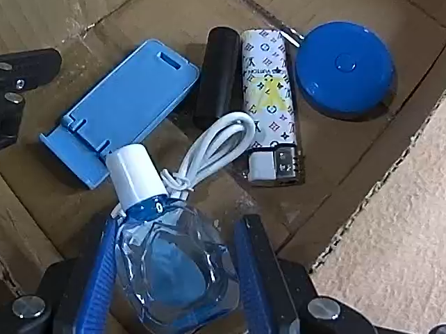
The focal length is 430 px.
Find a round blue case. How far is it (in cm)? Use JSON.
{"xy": [344, 67], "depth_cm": 19.5}
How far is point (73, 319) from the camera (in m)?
0.074
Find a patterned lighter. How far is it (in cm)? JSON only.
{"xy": [267, 107], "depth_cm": 19.5}
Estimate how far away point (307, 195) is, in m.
0.185
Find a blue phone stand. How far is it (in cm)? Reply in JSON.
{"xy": [128, 99], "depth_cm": 20.3}
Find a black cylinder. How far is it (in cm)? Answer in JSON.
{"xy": [217, 75], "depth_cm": 20.1}
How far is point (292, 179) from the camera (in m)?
0.182
